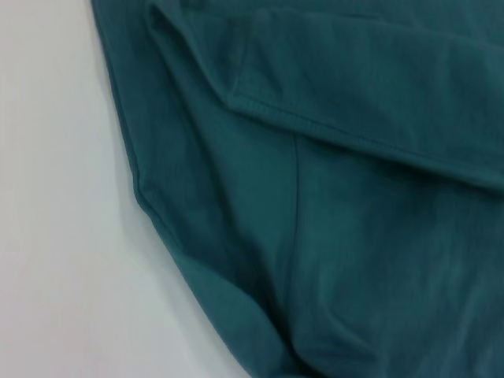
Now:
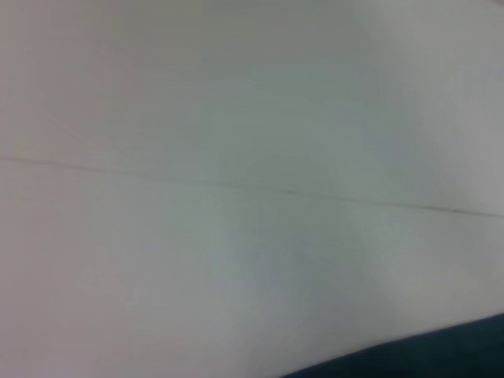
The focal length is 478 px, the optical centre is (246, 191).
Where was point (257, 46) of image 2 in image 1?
out of view
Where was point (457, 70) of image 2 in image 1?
out of view
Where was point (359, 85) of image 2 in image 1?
out of view
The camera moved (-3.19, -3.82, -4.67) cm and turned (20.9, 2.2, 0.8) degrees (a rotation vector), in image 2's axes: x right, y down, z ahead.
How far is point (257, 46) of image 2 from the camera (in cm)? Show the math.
Match in image 1: out of view, so can't triangulate
Depth ~ 49.2 cm
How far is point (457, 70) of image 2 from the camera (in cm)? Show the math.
Match in image 1: out of view, so can't triangulate
Depth ~ 63.2 cm
